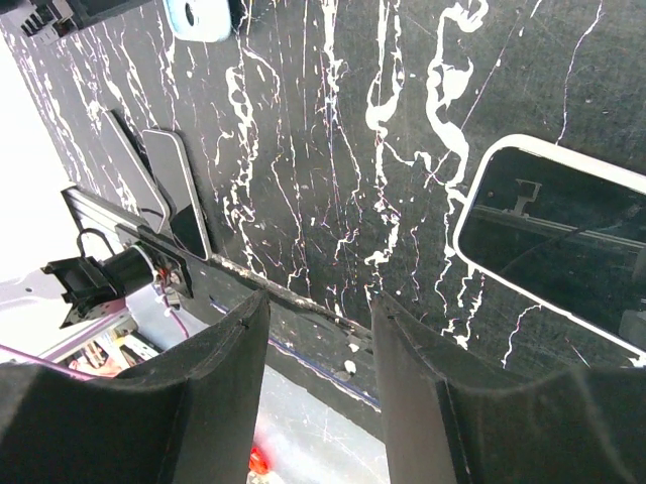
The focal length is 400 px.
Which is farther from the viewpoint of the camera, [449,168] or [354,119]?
[354,119]

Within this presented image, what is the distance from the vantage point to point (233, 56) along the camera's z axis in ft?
0.941

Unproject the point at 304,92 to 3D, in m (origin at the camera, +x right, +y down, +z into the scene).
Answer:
(-0.013, -0.101, 0.259)

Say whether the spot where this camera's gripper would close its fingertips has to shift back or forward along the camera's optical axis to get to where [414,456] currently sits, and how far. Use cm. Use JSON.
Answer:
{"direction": "back", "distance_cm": 6.8}

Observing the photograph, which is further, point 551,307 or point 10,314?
point 10,314

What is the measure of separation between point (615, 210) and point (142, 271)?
0.565 m

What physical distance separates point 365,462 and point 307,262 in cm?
26.7

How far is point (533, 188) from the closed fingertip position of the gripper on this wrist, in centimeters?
11.3

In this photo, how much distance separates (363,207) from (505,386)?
8.53 inches

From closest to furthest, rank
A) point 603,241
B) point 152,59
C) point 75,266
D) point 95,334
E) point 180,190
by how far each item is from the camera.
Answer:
point 603,241, point 152,59, point 180,190, point 75,266, point 95,334

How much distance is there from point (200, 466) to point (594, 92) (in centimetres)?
19.0

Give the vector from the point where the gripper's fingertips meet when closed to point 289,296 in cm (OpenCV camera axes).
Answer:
(-3.3, 3.2, 25.3)

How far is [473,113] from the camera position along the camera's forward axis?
0.639 ft

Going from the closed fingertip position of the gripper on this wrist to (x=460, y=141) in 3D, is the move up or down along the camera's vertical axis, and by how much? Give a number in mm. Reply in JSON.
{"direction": "up", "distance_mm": 74}

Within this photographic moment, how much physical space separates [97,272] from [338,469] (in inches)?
16.36

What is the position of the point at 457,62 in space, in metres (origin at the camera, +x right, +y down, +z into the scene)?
(0.064, -0.089, 0.189)

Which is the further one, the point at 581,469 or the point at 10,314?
the point at 10,314

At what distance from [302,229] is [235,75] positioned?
0.422ft

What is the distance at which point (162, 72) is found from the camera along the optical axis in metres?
0.357

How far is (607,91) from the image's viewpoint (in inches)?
6.17

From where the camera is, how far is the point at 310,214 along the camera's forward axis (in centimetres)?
31.3

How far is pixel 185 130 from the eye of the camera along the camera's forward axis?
37.6cm

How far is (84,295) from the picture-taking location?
19.52 inches

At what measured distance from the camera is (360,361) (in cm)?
37.2

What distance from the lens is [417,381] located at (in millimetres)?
78

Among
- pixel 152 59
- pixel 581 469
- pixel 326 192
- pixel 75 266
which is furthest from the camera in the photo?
pixel 75 266

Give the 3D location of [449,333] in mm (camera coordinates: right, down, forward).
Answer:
(88, 61, 274)
